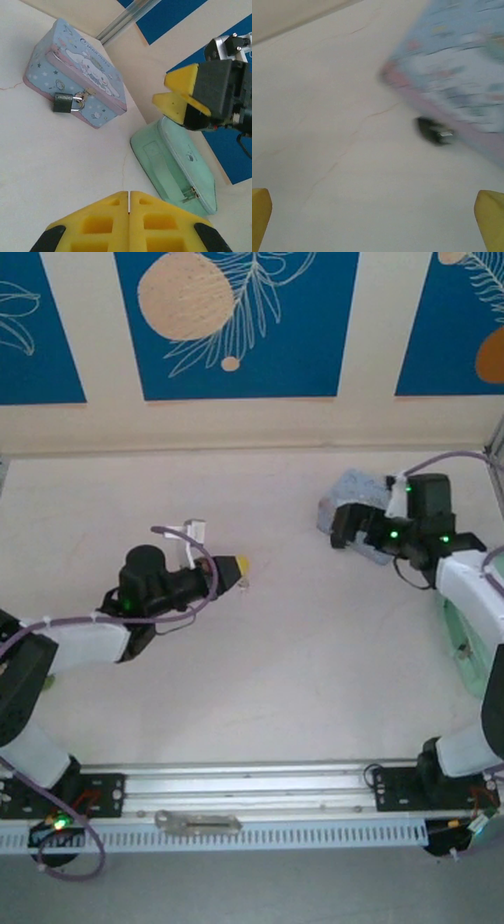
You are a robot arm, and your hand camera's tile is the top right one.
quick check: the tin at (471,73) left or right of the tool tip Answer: right
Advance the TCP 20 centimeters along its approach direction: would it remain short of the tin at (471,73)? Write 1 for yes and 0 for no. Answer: 0
